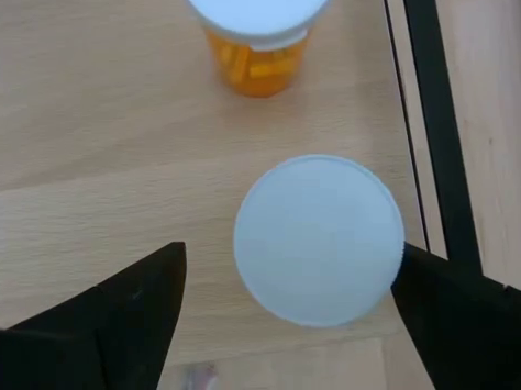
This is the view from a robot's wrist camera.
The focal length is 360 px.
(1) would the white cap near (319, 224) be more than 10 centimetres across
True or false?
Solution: False.
